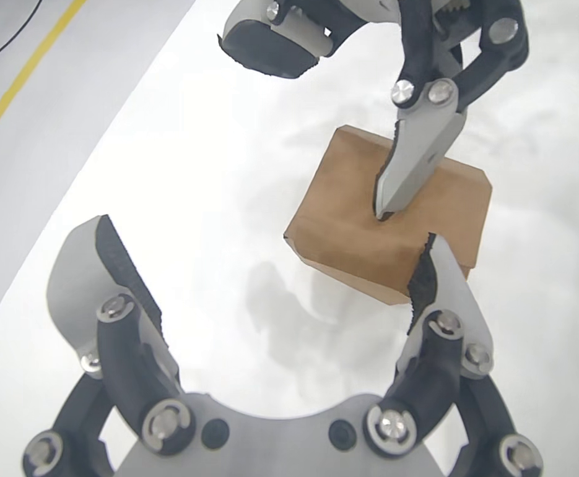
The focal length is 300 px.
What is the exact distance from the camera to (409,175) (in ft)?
0.439

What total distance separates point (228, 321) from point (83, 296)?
0.182m

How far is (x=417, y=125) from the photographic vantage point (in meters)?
0.126

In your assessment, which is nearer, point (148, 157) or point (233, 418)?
point (233, 418)

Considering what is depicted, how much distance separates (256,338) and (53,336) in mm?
202

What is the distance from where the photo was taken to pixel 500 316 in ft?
0.726

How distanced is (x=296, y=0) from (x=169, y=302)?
24.5 cm

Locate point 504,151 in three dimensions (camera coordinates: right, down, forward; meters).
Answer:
(0.181, -0.073, 0.243)

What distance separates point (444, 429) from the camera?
0.697 feet

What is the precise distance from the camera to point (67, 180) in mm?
1133

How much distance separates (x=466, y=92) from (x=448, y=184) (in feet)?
0.150

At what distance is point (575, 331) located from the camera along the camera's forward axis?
21.1 cm

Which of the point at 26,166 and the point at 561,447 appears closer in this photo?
the point at 561,447

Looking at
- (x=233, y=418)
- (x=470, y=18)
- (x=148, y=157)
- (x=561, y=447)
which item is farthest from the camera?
(x=148, y=157)

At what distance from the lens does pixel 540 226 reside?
228 mm

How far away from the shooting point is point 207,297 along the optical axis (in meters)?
0.259

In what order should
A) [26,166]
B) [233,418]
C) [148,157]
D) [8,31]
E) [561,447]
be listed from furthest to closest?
[8,31] > [26,166] > [148,157] > [561,447] > [233,418]

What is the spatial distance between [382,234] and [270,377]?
0.158 metres

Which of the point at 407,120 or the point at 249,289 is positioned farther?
the point at 249,289

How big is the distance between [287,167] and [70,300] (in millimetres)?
219

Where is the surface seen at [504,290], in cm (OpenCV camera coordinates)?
(16.3, 3.9, 22.4)

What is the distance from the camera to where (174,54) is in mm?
319

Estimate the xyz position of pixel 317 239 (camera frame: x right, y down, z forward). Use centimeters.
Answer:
(1.4, 0.0, 15.0)
